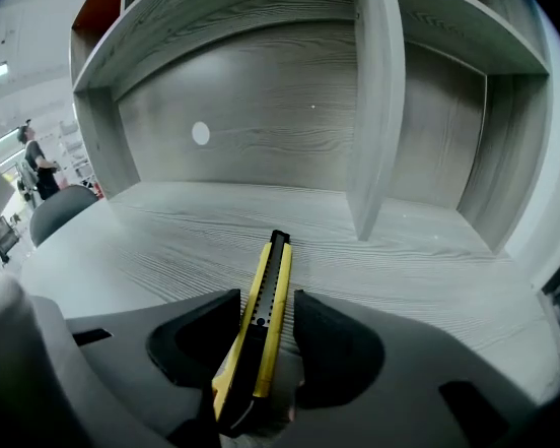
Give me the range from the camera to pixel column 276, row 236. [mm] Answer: 155mm.
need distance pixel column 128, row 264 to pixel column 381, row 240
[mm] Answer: 309mm.
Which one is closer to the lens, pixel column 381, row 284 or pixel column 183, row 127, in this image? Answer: Pixel column 381, row 284.
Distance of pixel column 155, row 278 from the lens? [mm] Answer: 124mm.
